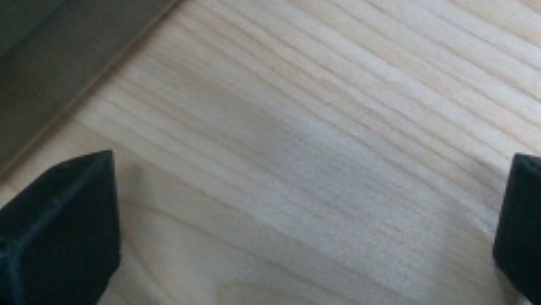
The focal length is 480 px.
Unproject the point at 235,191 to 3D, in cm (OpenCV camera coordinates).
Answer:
(-0.8, 0.9, 10.8)

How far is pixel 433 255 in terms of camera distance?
4.00 inches

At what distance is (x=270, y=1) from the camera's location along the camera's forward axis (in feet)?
0.45

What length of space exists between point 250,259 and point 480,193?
5.4cm

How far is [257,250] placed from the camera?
10.1 centimetres

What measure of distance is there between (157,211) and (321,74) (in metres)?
0.05

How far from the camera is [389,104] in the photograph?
0.12 metres

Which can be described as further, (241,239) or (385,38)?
(385,38)

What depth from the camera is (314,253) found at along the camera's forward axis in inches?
3.99

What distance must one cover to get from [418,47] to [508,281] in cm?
6.3

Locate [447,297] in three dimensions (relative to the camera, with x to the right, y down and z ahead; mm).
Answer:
(36, 29, 97)

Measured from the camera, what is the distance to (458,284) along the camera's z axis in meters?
0.10

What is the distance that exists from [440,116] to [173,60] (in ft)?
0.23

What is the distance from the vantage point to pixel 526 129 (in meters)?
0.12

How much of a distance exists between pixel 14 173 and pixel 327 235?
7.3 centimetres

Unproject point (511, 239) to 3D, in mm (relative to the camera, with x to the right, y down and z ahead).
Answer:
(44, 16, 88)

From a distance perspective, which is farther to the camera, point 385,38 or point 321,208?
point 385,38

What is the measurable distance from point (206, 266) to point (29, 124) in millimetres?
54

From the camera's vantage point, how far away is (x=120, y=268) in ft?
0.32

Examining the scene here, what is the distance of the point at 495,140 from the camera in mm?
115

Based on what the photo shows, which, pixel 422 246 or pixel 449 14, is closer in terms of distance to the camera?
pixel 422 246
